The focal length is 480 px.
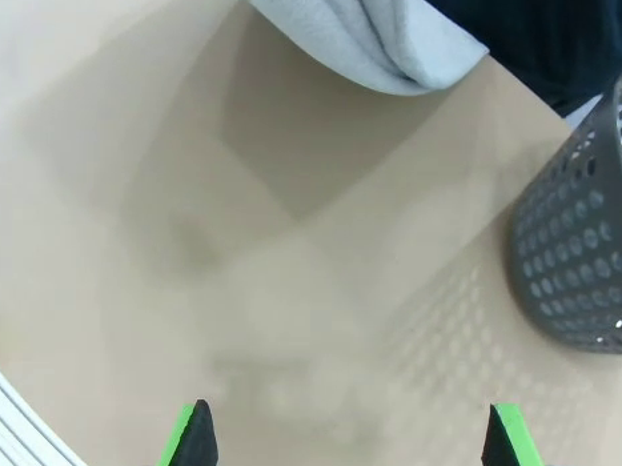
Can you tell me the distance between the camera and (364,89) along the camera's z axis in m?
0.480

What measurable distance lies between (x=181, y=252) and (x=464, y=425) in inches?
11.67

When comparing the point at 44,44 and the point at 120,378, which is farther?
the point at 44,44

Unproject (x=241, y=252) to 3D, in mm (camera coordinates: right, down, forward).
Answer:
(-60, 16, 417)

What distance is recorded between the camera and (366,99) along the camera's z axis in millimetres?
478

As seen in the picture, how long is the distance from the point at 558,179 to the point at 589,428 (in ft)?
0.885

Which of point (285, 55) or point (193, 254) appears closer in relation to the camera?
point (193, 254)

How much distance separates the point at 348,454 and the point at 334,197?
0.229m

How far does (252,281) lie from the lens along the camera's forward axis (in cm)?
41.1

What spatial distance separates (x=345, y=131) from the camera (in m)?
0.464

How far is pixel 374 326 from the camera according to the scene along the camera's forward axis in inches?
16.27

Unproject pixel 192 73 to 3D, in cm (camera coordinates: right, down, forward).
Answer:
(-12.1, -16.2, 46.3)

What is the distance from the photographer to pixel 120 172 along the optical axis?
424mm

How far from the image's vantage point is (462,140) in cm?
47.9

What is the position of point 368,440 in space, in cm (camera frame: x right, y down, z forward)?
(4.7, 17.7, 38.5)

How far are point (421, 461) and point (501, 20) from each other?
508mm

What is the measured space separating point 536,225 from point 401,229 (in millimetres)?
123

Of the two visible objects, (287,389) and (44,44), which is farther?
(44,44)

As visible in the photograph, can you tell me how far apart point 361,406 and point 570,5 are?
1.631ft

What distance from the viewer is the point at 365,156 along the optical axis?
459 millimetres

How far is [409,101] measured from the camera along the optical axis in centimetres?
48.4
